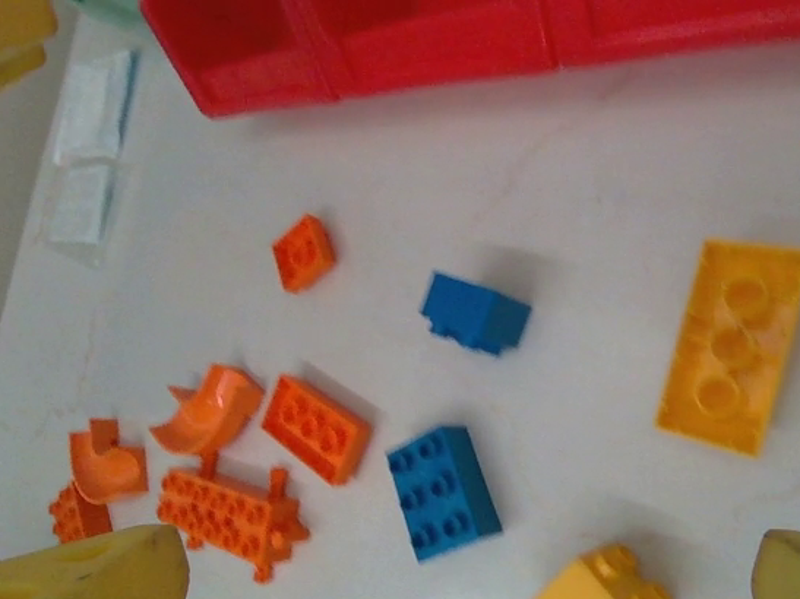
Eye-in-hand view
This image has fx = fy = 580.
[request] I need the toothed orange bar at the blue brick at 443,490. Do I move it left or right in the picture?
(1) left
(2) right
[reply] 2
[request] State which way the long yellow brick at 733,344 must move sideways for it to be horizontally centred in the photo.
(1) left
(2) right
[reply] 1
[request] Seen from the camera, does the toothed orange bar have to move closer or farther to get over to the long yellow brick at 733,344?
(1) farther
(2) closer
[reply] 2
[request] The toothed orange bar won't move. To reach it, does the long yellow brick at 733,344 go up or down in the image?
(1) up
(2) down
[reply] 2
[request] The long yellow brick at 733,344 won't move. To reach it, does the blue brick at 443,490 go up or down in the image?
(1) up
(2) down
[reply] 1
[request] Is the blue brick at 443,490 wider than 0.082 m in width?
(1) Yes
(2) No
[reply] 2
